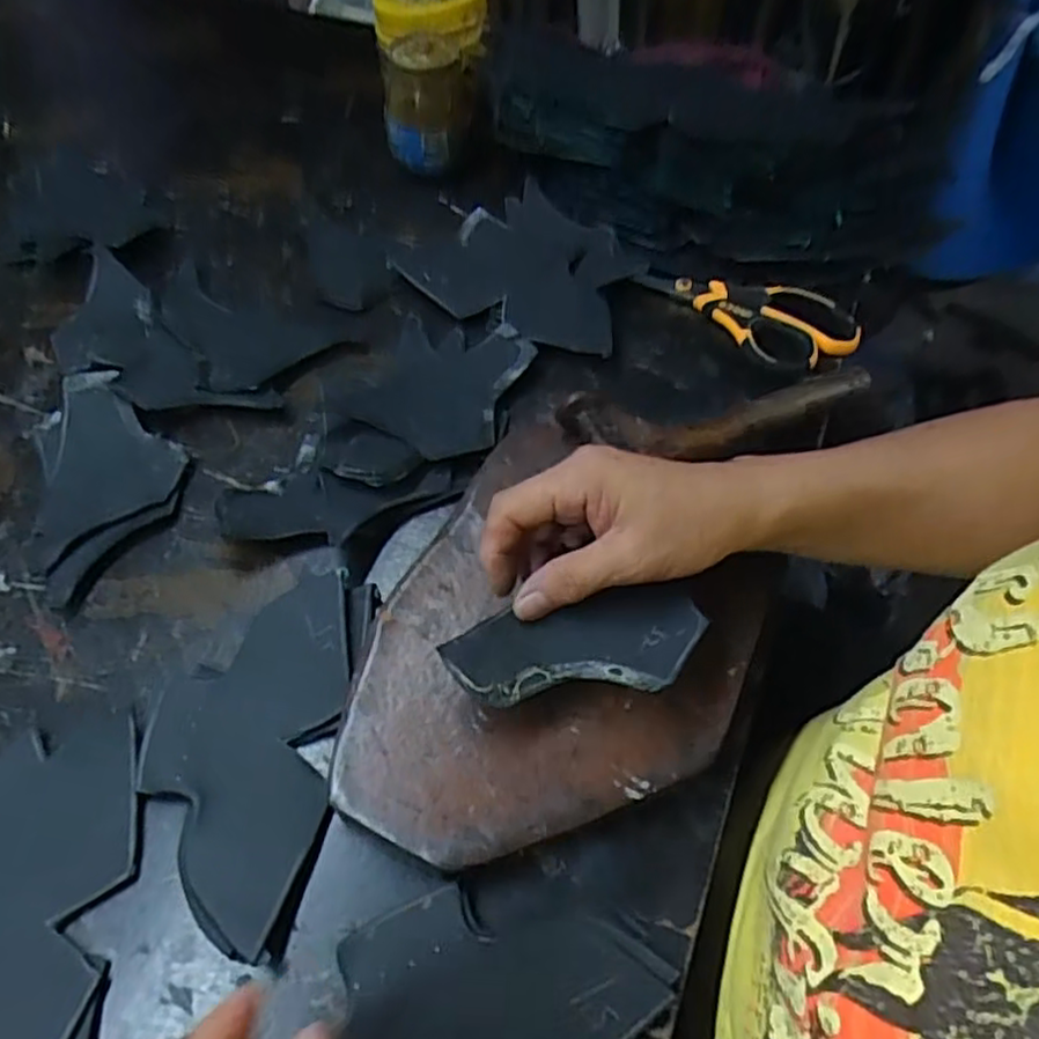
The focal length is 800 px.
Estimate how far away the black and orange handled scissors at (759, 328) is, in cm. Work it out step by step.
Edges: (637, 282), (833, 300)
Real span parallel to the image plane ~ 13.5 cm
Span in pixels = sqrt((833 - 637)**2 + (300 - 282)**2) = 197 px
Distance = focal length * real span / span in pixels = 800 * 13.5 / 197 = 54.8 cm
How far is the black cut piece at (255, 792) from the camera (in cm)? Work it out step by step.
Edges: (311, 575), (241, 961)
Real span parallel to the image plane ~ 18.8 cm
Span in pixels = sqrt((311 - 241)**2 + (961 - 575)**2) = 392 px
Distance = focal length * real span / span in pixels = 800 * 18.8 / 392 = 38.4 cm
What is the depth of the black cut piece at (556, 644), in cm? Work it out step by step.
Edges: (437, 653), (708, 624)
Real span parallel to the image plane ~ 12.4 cm
Span in pixels = sqrt((708 - 437)**2 + (653 - 624)**2) = 273 px
Distance = focal length * real span / span in pixels = 800 * 12.4 / 273 = 36.3 cm
